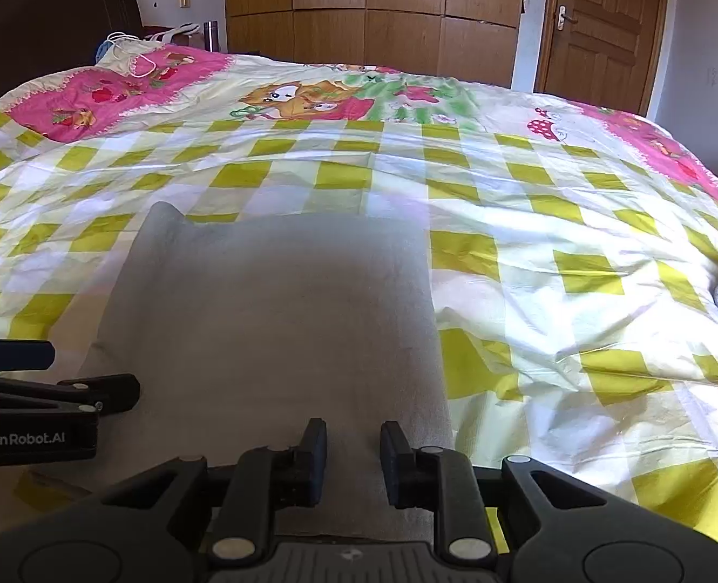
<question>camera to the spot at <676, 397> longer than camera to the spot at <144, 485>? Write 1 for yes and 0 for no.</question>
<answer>1</answer>
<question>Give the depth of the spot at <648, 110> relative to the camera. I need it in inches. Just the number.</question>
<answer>90</answer>
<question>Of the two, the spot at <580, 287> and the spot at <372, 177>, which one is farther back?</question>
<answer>spot at <372, 177></answer>
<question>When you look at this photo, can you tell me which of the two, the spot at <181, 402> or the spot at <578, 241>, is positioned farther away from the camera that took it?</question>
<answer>spot at <578, 241></answer>
